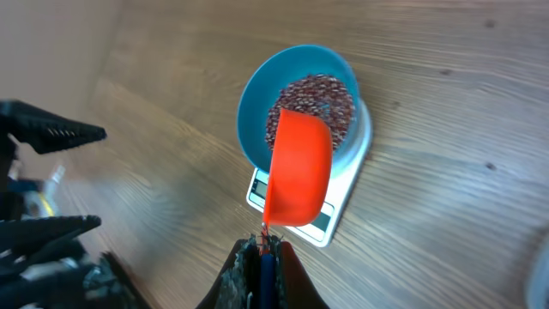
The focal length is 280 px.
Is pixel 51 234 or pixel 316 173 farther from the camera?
pixel 51 234

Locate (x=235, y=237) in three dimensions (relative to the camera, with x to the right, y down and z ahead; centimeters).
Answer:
(-6.3, 14.4, 47.6)

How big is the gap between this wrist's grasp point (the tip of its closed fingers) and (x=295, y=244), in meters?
0.337

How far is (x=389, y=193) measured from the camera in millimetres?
358

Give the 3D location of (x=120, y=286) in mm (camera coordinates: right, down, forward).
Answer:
(-315, 276, 573)

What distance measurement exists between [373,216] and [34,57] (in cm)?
91.7

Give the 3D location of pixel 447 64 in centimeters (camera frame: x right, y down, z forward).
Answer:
(22.1, -11.2, 34.9)

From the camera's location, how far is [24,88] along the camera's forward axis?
0.745 m

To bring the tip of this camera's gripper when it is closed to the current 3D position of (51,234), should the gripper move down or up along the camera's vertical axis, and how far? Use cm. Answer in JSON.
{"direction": "down", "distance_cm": 3.1}

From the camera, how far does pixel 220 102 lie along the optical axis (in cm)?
55.5

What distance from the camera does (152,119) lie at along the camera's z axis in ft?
2.203

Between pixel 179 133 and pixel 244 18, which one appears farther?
pixel 179 133

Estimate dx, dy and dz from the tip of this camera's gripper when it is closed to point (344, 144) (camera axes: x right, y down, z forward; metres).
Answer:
(0.089, -0.045, 0.247)

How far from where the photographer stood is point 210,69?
59.0 centimetres

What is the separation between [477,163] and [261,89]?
28.3 centimetres

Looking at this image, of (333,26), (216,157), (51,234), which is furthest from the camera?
(216,157)

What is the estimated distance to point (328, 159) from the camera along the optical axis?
131 mm

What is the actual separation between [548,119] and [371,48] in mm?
221

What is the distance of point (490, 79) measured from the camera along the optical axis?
0.321m

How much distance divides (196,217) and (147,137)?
262mm

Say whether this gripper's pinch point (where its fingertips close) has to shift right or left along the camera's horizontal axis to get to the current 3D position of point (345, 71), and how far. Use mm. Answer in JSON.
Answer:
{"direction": "right", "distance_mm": 85}

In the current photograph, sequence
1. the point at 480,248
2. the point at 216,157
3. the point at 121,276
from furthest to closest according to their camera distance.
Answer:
the point at 121,276, the point at 216,157, the point at 480,248

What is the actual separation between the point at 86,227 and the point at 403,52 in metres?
0.421

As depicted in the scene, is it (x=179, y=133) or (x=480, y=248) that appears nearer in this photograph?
(x=480, y=248)

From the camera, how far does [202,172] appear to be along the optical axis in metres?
0.546

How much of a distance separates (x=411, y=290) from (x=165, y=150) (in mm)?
526

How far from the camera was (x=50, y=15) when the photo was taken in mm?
724
